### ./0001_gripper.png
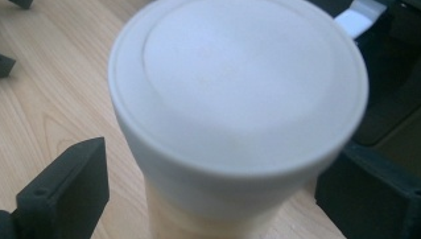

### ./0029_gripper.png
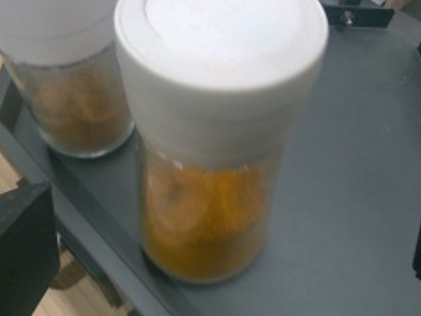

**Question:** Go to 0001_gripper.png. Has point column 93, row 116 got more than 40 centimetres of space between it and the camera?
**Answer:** no

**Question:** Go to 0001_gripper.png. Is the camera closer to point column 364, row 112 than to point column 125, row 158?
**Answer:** yes

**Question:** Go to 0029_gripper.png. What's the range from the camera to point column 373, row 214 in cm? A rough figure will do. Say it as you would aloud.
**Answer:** twenty centimetres

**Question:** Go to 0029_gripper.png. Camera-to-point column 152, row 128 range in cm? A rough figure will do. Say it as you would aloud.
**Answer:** ten centimetres

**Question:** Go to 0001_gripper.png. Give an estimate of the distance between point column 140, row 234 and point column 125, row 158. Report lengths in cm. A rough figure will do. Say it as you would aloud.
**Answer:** five centimetres

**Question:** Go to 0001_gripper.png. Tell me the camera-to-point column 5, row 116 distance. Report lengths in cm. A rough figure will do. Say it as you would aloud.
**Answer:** twenty centimetres

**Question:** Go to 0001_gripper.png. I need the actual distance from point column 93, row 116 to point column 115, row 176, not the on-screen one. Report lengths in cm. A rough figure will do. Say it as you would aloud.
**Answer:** five centimetres

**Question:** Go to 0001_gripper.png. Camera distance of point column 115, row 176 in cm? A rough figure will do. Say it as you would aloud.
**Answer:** eighteen centimetres

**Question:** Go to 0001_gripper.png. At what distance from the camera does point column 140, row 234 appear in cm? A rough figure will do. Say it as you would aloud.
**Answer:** sixteen centimetres

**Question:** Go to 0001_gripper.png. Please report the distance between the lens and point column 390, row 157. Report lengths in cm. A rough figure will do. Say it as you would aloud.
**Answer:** fifteen centimetres

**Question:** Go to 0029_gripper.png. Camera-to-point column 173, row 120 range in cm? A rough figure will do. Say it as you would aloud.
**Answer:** nine centimetres

